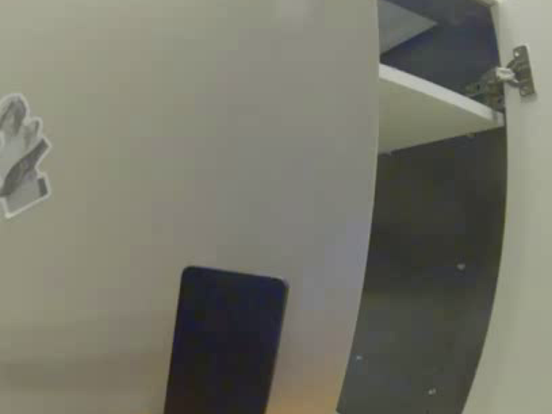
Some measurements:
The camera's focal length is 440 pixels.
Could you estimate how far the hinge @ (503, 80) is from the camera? About 174mm from the camera.
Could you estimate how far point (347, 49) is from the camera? About 164mm from the camera.
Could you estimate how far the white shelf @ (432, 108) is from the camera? About 184mm from the camera.
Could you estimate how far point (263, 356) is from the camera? About 120mm from the camera.
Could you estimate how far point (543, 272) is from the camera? About 150mm from the camera.
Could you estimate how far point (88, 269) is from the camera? About 137mm from the camera.
